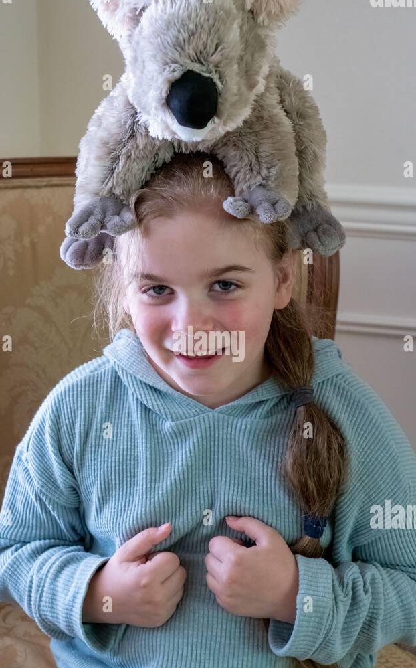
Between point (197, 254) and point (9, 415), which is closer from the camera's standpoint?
point (197, 254)

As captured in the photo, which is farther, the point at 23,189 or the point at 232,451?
the point at 23,189

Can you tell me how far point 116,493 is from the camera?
3.74ft

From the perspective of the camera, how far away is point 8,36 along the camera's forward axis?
5.74 ft

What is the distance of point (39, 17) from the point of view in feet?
6.08

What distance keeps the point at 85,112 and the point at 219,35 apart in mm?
998

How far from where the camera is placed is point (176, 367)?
106 centimetres

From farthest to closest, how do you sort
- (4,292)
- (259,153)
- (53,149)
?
(53,149) > (4,292) > (259,153)

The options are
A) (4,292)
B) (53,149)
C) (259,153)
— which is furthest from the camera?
(53,149)

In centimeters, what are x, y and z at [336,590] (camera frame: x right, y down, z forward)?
(15, 30, 107)

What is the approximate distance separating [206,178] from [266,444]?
0.33m

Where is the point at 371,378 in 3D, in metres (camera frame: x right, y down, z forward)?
(0.34, 0.09, 1.91)

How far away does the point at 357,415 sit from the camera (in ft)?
3.82

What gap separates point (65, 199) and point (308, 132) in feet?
2.00

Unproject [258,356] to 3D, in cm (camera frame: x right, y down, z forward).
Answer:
(6, 3, 114)

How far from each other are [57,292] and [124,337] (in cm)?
35

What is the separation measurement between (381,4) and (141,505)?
1057mm

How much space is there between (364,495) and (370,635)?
166mm

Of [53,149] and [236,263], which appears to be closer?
[236,263]

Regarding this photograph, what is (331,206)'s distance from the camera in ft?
5.94

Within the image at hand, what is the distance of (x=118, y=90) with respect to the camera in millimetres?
1029

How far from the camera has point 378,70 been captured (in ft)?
5.67

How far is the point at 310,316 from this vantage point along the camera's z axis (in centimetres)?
137
